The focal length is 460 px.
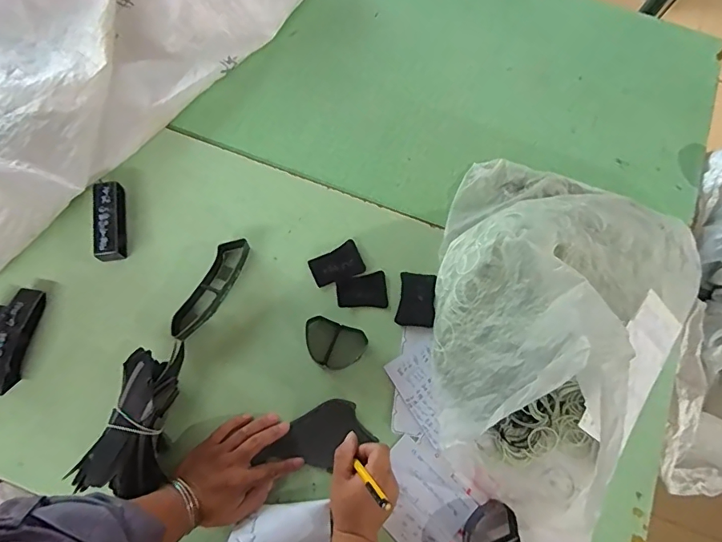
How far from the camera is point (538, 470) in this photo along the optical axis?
61.0 cm

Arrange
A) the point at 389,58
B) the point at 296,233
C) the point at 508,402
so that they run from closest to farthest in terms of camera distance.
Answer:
the point at 508,402 → the point at 296,233 → the point at 389,58

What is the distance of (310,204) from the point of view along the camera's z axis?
70.5cm

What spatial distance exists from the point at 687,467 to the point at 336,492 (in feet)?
1.811

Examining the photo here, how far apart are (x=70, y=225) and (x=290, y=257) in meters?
0.310

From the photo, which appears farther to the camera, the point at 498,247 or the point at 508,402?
the point at 498,247

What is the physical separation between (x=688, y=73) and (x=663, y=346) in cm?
49.4

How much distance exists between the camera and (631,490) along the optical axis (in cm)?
61.0

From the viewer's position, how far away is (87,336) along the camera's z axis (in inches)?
25.34

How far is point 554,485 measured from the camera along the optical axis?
0.604m

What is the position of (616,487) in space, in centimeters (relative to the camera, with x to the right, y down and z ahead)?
(33.2, 28.0, 60.4)

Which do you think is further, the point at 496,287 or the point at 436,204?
the point at 436,204

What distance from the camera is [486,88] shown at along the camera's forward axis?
77.7 centimetres

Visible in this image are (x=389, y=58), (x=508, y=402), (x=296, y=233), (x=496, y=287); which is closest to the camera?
(x=508, y=402)

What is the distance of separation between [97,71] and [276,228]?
1.134ft

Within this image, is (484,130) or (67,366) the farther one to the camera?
(484,130)

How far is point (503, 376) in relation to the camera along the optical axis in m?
0.534

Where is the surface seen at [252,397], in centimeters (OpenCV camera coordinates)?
(-14.8, 17.1, 62.9)

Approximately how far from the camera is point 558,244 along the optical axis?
570 millimetres

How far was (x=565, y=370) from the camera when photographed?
17.98 inches

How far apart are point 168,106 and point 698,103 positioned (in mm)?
874

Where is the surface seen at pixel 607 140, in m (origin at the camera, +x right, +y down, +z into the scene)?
(0.404, -0.213, 0.762)

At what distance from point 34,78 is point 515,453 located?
84.2cm
